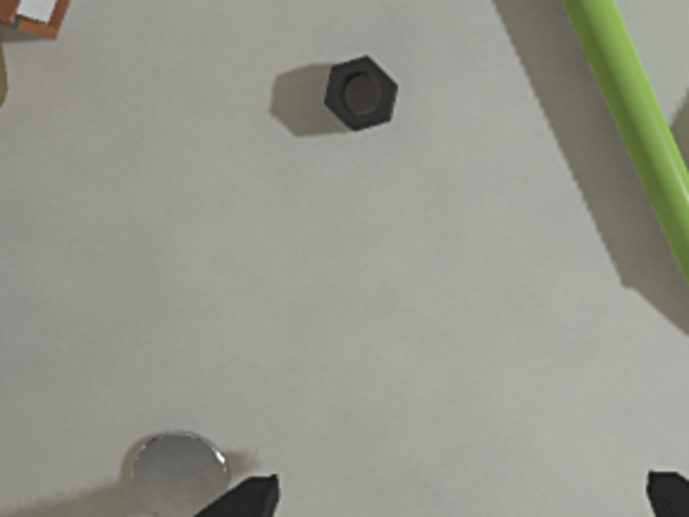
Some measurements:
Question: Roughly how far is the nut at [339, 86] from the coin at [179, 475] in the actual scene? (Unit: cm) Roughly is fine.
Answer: I'd say 9 cm.

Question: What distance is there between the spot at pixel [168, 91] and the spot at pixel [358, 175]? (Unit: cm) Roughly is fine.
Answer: I get 4 cm.

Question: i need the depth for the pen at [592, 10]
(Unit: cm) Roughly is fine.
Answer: Approximately 13 cm.

